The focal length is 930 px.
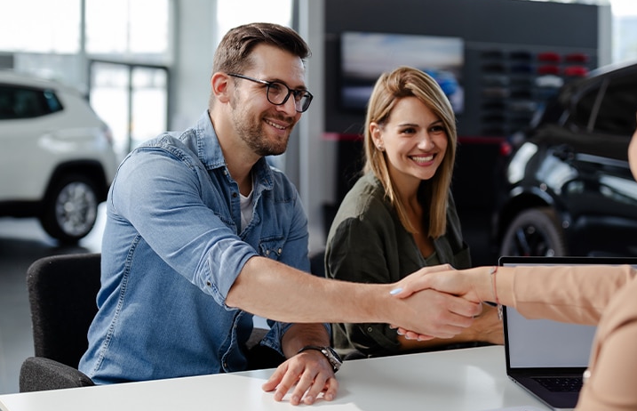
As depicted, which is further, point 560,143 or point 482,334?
point 560,143

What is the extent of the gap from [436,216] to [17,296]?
4378 millimetres

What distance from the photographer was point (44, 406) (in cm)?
166

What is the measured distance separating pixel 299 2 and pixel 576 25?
290cm

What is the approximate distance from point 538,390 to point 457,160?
6076mm

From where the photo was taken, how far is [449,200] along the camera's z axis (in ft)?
9.78

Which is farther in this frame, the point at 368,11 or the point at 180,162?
the point at 368,11

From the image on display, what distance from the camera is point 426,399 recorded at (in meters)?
1.82

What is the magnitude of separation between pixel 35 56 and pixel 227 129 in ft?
43.1

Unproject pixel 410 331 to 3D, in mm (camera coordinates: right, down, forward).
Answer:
(202, 275, 2028)

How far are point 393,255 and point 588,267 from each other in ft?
3.21

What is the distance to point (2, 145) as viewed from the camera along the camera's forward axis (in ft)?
26.8

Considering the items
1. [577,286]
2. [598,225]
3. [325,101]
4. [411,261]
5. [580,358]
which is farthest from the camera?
[325,101]

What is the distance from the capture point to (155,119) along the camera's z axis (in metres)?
16.9

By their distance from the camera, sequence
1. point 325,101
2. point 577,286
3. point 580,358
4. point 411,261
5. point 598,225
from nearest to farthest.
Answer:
1. point 577,286
2. point 580,358
3. point 411,261
4. point 598,225
5. point 325,101

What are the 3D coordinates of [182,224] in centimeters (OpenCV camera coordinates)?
(-29, 4, 201)

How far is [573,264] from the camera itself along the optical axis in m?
1.86

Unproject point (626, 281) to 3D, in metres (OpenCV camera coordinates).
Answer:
(0.56, 0.14, 1.67)

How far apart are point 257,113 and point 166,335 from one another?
1.91ft

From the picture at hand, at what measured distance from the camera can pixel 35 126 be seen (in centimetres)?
844

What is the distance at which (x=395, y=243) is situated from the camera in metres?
2.67

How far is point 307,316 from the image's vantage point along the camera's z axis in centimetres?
193

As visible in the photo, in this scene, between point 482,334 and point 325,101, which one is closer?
point 482,334
